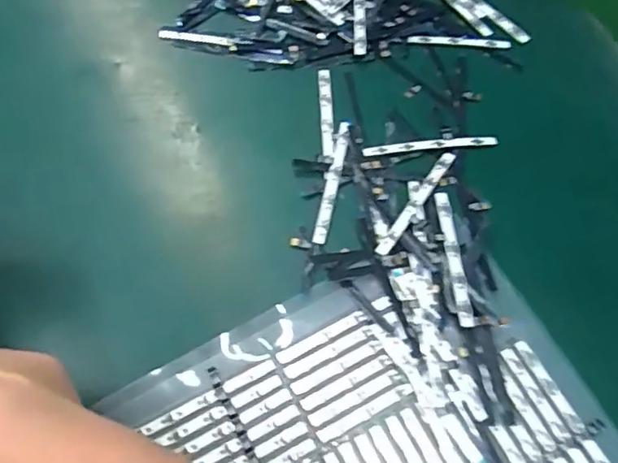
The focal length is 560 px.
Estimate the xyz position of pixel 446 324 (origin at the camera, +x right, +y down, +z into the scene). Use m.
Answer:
(0.053, 0.036, 0.217)

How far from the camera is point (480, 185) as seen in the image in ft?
0.81

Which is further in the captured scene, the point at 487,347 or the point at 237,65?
the point at 237,65

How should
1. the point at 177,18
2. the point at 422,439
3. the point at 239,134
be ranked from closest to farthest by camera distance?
the point at 422,439, the point at 239,134, the point at 177,18

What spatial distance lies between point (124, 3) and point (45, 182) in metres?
0.11

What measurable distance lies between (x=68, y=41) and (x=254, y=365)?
0.19m

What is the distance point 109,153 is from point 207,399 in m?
0.12

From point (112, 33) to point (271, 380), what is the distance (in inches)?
7.55

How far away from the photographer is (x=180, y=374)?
0.21 metres

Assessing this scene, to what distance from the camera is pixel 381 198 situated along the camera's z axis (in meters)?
0.24

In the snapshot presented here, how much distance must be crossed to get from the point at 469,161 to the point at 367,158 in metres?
0.04

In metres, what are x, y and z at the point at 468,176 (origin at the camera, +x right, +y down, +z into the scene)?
(0.070, -0.024, 0.248)

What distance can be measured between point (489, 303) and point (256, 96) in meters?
0.14

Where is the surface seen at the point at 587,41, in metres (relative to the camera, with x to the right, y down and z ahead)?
(0.137, -0.093, 0.277)

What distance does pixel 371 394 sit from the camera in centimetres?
21.0

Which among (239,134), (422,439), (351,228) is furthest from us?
(239,134)

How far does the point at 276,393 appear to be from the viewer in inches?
8.23

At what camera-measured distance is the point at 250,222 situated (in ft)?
0.78

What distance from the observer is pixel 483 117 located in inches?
10.20

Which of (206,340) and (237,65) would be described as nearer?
(206,340)

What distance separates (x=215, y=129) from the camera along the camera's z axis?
258 mm

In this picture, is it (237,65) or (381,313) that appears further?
(237,65)

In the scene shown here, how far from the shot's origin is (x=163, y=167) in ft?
0.82
